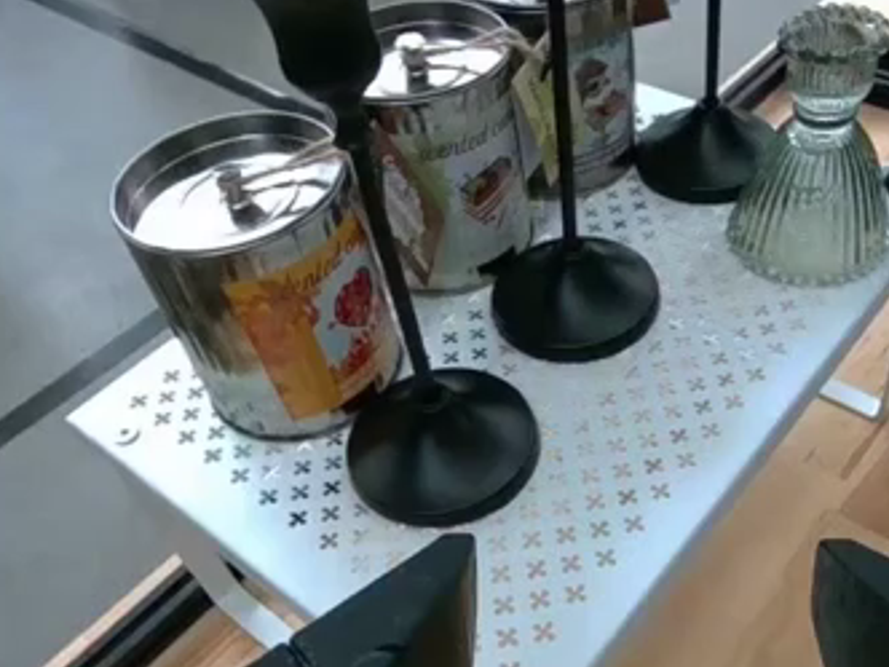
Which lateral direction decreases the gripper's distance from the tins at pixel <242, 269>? left
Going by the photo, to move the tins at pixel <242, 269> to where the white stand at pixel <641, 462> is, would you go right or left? right
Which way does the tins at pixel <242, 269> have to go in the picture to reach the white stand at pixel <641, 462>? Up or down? down
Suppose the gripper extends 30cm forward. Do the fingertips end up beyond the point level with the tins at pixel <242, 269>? yes
